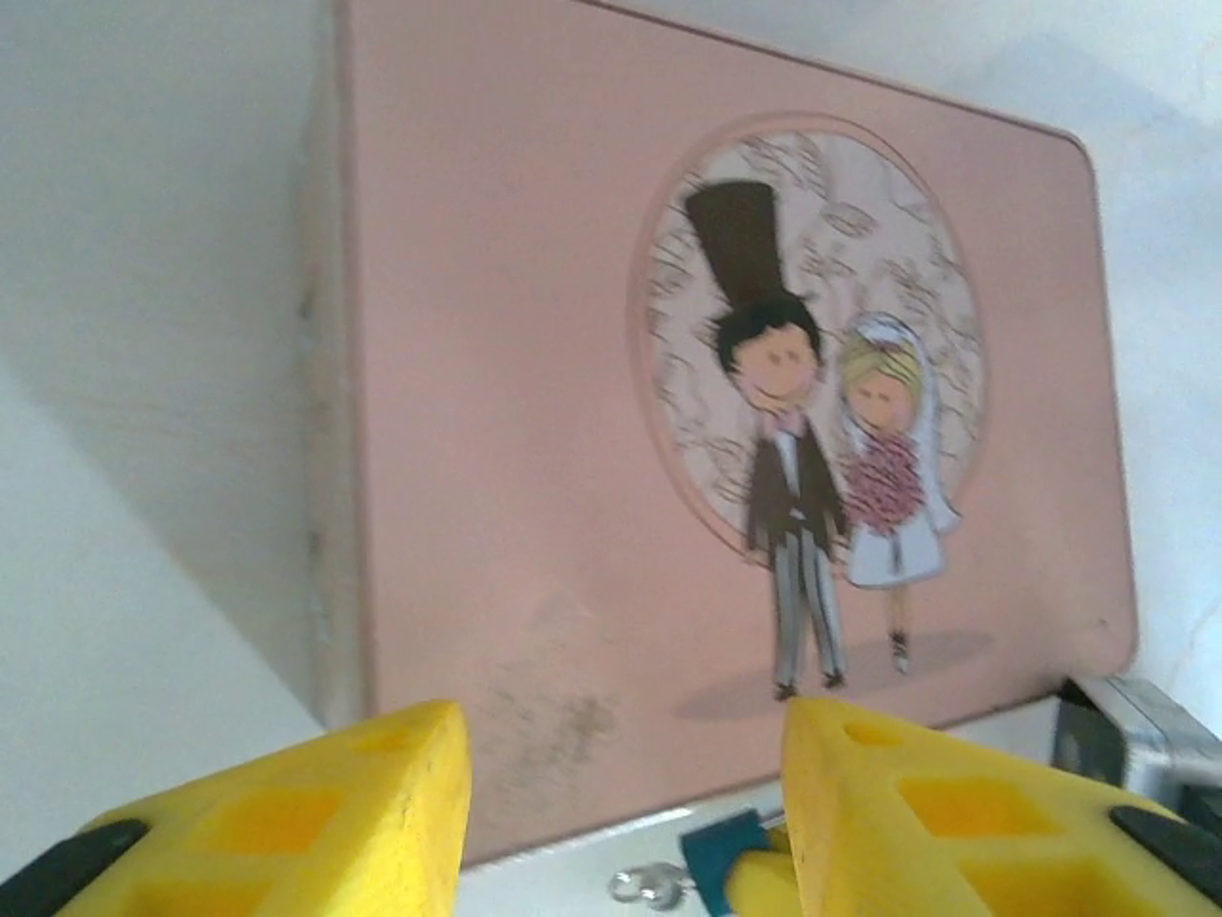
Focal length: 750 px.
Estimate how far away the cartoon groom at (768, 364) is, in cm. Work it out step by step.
Real size ≈ 12.3 cm
Endpoints: (736, 182), (827, 685)
Size in pixels = √((827 − 736)² + (685 − 182)²) = 511 px
Distance = focal length × real size ÷ size in pixels = 750 × 12.3 ÷ 511 = 18.1 cm
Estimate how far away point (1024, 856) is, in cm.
5.7
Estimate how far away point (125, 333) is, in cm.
19.4
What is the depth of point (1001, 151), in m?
0.226
